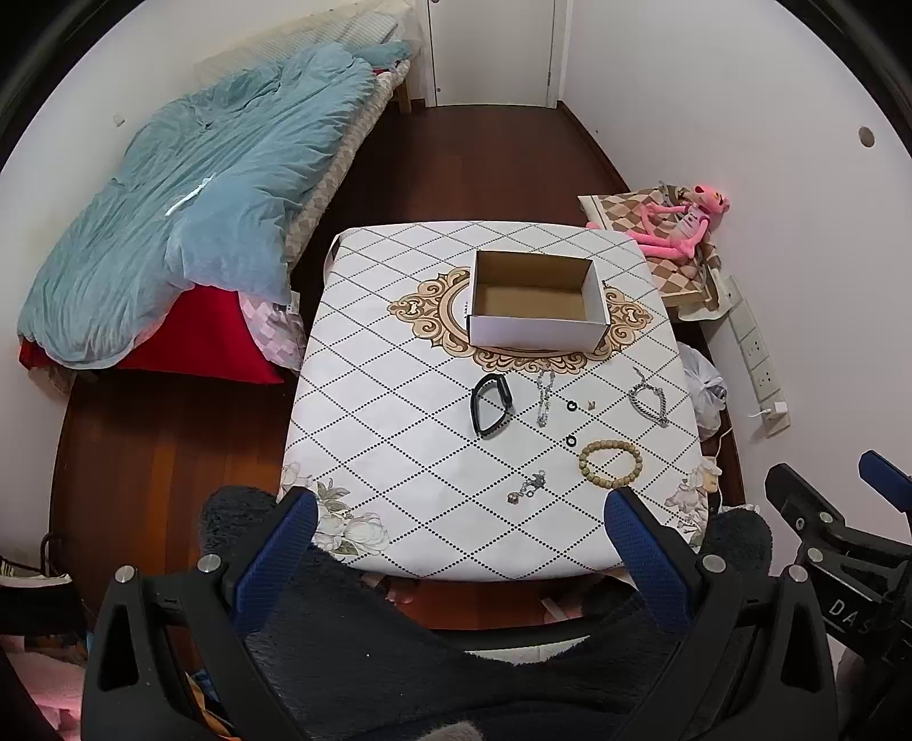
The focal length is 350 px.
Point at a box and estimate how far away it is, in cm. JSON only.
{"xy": [536, 300], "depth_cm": 51.3}
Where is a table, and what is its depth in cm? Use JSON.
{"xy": [387, 411], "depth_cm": 44.4}
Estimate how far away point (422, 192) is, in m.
1.371
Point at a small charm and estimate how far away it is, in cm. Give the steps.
Position in the image: (526, 487)
Edge pixels: (510, 504), (544, 474)
Size in the image = sqrt((544 - 510)**2 + (504 - 474)**2) = 45 px
True size ~ 5.4 cm
Distance from the camera = focal length * true size / size in the image = 350 * 5.4 / 45 = 42.0 cm
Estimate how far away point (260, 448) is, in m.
0.892
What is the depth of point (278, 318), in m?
0.599
